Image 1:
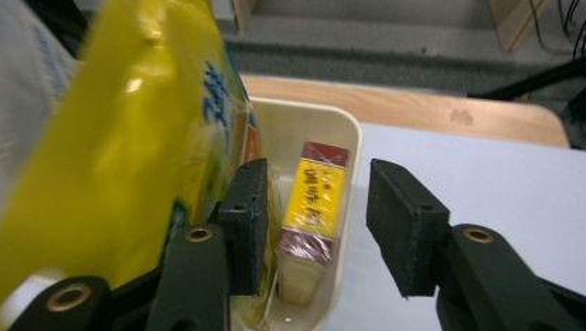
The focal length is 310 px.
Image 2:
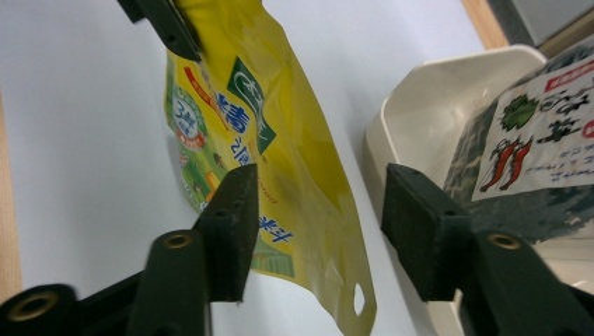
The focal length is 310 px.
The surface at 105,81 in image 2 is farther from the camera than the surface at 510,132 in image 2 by 5cm.
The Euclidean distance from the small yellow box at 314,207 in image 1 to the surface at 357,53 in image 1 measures 129cm.
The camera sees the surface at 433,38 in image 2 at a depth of 36cm.
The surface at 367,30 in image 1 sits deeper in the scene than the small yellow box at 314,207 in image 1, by 123cm.
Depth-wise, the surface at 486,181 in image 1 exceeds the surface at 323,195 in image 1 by 11cm.
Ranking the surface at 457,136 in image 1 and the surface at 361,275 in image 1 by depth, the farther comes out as the surface at 457,136 in image 1.
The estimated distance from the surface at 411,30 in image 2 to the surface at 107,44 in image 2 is 32cm.
